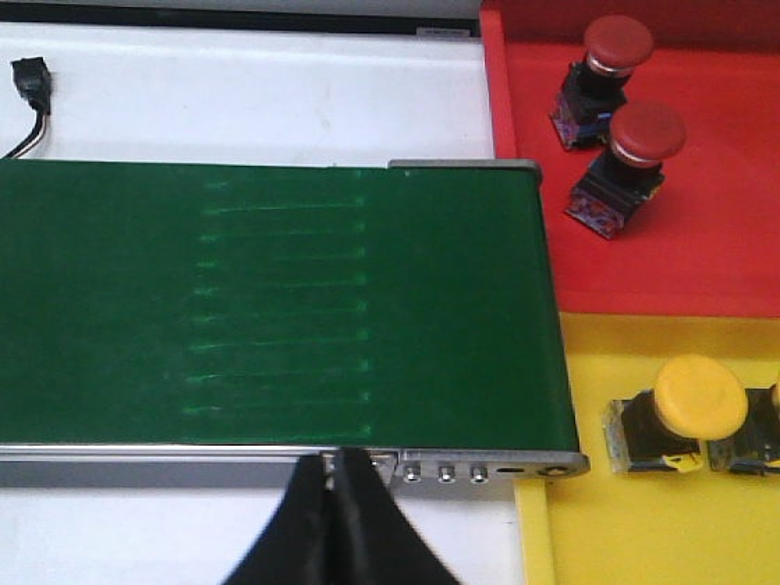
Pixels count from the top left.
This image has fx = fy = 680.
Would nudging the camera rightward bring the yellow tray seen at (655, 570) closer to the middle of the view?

yes

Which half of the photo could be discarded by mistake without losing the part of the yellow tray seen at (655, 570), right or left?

left

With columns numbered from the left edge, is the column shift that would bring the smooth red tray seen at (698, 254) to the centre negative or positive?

negative

